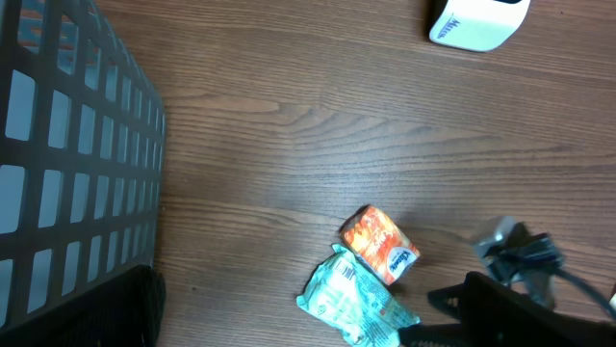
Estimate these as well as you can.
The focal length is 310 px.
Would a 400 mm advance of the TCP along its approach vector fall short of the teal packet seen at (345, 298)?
No.

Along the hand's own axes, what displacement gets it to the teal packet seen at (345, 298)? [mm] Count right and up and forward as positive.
+39, -195, +173

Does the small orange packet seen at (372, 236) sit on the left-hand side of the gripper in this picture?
No.

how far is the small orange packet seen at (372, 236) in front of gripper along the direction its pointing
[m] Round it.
0.20

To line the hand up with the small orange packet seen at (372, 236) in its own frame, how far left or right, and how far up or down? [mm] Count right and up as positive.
+70, -137

